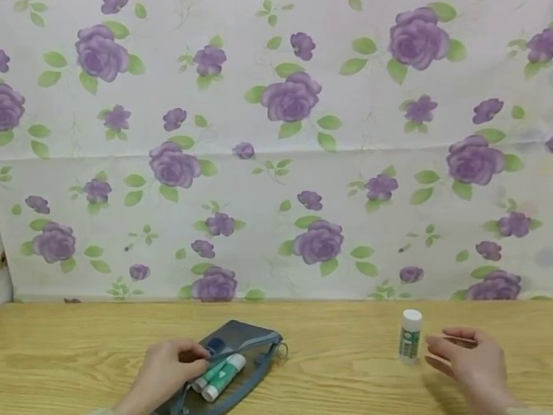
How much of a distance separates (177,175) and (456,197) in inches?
17.19

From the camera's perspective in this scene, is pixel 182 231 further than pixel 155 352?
Yes

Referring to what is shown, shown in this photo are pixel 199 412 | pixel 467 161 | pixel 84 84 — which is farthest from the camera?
pixel 467 161

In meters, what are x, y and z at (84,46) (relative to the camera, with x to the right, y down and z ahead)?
(-0.283, -0.266, 0.619)

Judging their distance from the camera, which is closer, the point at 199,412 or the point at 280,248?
the point at 199,412

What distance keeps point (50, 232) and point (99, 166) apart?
0.163 metres

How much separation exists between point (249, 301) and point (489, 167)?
1.454 feet

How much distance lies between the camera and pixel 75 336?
0.688 m

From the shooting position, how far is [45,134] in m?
0.651

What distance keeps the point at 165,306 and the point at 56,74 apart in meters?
0.462

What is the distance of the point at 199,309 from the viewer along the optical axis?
764mm

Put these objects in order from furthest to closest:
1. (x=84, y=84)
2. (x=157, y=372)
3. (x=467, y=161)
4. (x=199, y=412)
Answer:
1. (x=467, y=161)
2. (x=84, y=84)
3. (x=199, y=412)
4. (x=157, y=372)

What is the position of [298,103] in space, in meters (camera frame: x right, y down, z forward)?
(0.031, -0.174, 0.686)

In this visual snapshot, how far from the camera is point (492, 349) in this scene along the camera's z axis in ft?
1.791

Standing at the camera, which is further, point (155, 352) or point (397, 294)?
point (397, 294)

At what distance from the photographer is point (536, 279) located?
0.802 m

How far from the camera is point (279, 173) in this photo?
0.721 metres

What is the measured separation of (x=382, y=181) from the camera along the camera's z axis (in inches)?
28.87

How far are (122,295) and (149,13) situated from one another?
520mm

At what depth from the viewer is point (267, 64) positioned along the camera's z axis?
0.662m

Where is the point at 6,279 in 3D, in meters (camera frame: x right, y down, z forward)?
(-0.493, 0.148, 0.751)

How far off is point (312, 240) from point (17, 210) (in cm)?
50.1

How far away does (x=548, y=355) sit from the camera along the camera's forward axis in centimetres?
68.3
